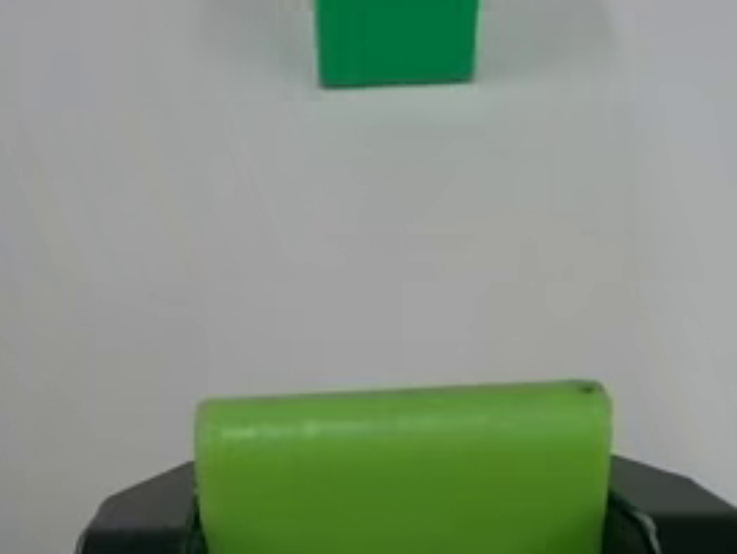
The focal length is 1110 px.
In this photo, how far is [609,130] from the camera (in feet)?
0.67

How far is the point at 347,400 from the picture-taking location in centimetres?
7.8

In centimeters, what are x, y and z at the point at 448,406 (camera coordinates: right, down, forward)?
(0.5, 0.9, 7.7)

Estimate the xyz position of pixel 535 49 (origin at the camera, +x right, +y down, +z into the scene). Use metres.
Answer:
(0.032, -0.043, 0.223)

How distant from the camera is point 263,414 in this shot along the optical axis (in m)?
0.08

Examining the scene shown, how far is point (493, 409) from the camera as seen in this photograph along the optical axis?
7.6 centimetres

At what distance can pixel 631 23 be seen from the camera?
22.9cm

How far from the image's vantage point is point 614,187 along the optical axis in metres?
0.19

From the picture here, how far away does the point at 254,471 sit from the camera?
7.6cm

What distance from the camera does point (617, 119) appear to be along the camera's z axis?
0.21 meters

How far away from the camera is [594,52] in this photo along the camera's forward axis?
0.22 metres

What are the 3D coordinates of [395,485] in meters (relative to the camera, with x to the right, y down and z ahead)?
(0.002, 0.014, 0.075)

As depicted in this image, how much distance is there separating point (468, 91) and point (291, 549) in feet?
0.48
